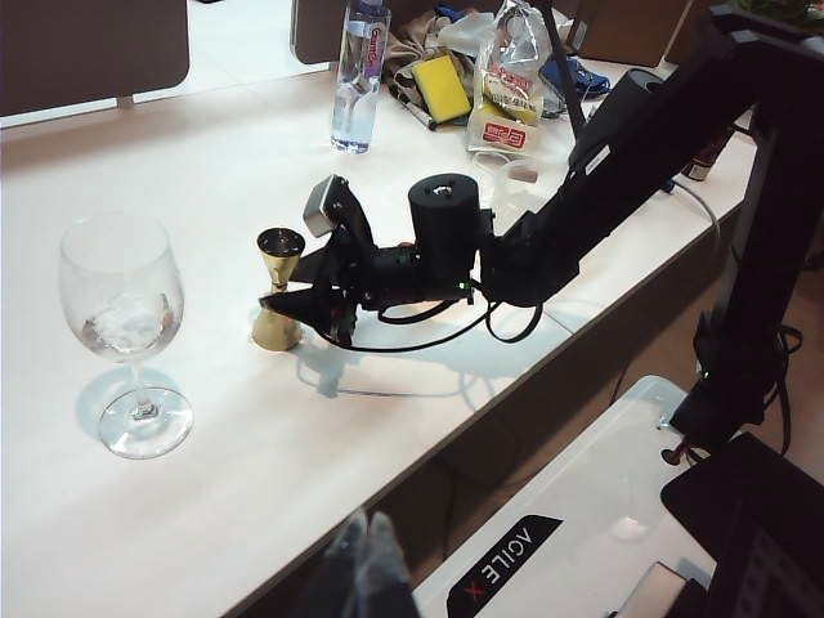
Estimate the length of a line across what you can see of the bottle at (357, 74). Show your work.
Physical span ≈ 6.3 cm
Edges: (337, 72), (380, 78)
Span in pixels = √((380 − 337)² + (78 − 72)²) = 43 px
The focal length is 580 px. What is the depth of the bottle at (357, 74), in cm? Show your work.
Distance = focal length × physical span ÷ span in pixels = 580 × 6.3 ÷ 43 = 85.0 cm
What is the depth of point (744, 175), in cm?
117.0
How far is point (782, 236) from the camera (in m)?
0.45
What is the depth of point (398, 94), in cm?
107.3
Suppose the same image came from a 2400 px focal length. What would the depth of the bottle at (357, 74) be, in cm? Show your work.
Distance = focal length × physical span ÷ span in pixels = 2400 × 6.3 ÷ 43 = 351.6 cm
